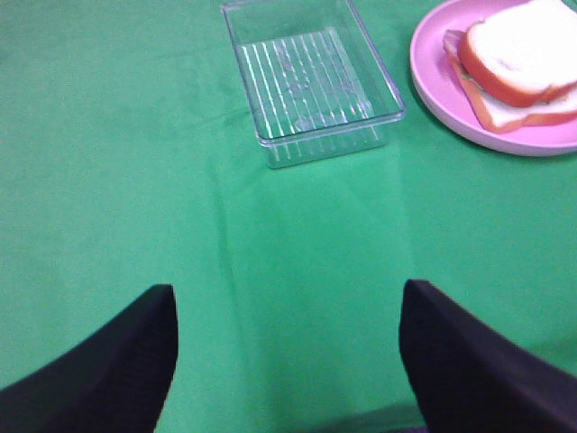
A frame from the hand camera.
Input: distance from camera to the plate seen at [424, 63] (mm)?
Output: 468 millimeters
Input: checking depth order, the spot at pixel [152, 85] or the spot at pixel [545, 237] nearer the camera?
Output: The spot at pixel [545, 237]
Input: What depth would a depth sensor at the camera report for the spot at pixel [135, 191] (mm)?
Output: 408 millimeters
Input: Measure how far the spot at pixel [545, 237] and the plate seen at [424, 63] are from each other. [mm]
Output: 209 millimeters
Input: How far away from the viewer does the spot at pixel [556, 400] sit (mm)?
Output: 66 millimeters
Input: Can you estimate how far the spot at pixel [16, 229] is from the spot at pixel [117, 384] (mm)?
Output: 369 millimeters
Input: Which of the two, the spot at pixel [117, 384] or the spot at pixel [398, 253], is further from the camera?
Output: The spot at pixel [398, 253]
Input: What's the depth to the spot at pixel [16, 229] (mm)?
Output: 390 millimeters
